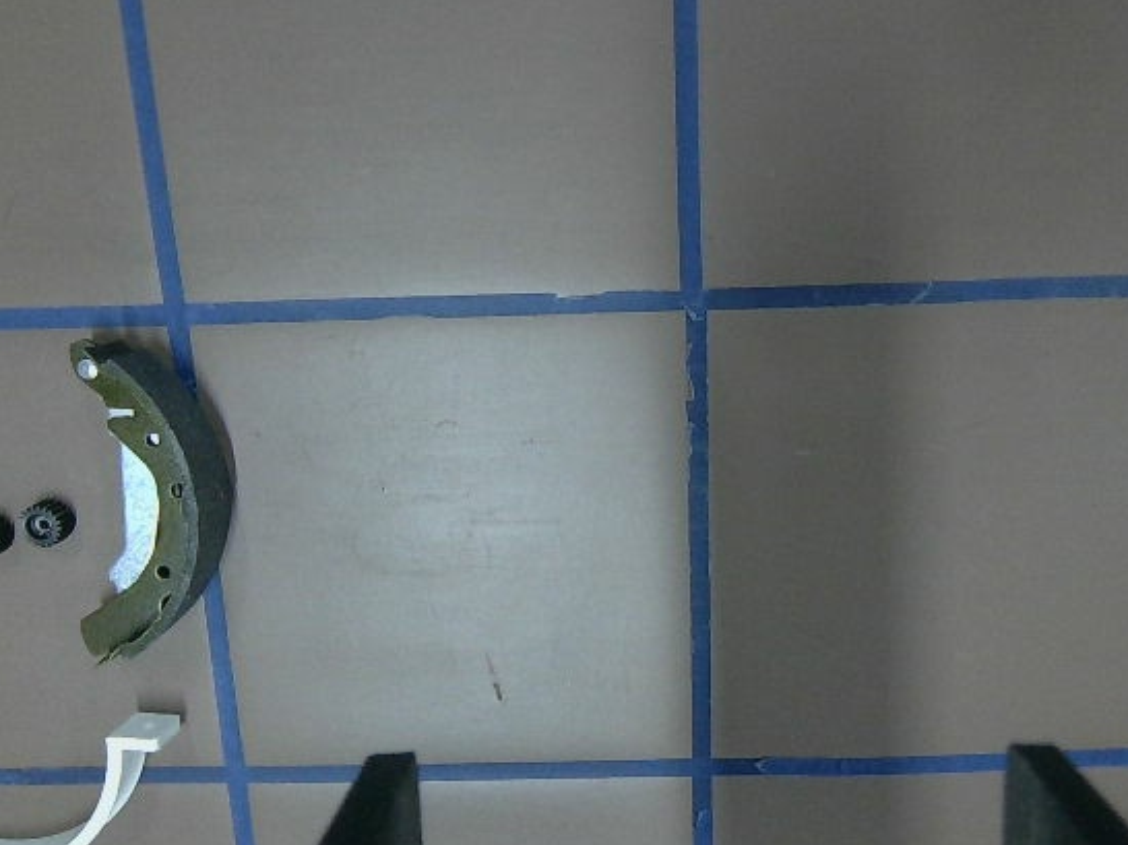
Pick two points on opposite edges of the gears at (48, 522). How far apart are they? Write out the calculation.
True size ≈ 2.5 cm
Opposite edges: (23, 522), (75, 522)
Apparent size = 75 − 23 = 52 px
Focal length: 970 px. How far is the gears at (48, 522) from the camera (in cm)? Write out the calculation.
Depth = focal length × true size ÷ apparent size = 970 × 2.5 ÷ 52 = 46.6 cm
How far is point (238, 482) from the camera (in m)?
0.46
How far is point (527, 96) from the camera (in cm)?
41.6
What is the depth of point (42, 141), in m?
0.42
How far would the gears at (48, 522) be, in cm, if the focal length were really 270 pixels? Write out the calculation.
Depth = focal length × true size ÷ apparent size = 270 × 2.5 ÷ 52 = 13.0 cm
